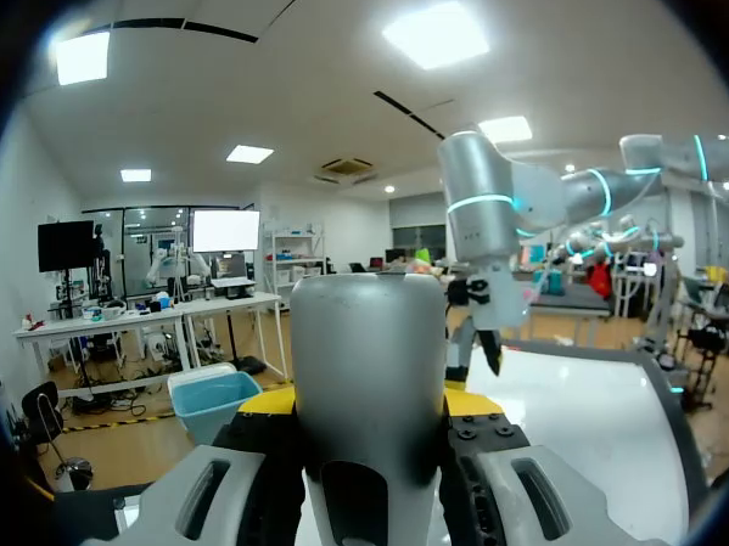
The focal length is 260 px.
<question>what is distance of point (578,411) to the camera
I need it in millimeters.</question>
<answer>approximately 288 millimeters</answer>
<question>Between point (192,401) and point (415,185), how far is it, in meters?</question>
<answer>approximately 5.08 meters</answer>
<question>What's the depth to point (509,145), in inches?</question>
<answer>approximately 116 inches</answer>
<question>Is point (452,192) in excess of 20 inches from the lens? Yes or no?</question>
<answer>no</answer>
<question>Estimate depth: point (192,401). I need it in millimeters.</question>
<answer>approximately 1166 millimeters</answer>
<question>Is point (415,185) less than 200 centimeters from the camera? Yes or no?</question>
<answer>no</answer>
